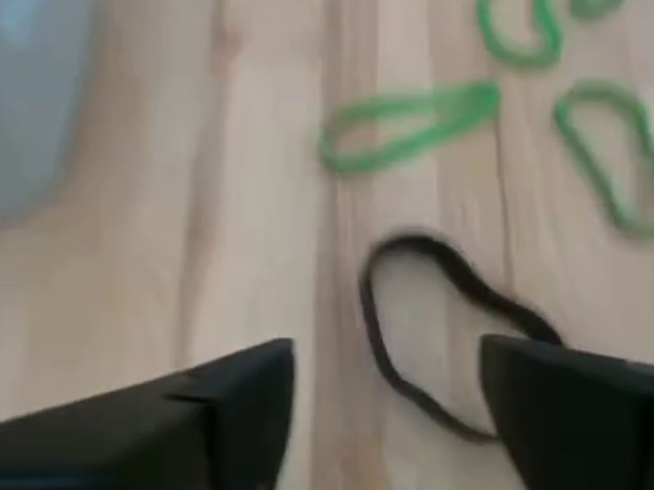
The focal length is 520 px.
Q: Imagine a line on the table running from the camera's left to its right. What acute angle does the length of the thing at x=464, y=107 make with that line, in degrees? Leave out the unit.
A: 25
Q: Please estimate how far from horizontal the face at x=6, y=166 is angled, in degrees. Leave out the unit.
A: 87
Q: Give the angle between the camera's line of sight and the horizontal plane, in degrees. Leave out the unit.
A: 68
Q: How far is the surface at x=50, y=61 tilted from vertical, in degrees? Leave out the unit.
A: 5
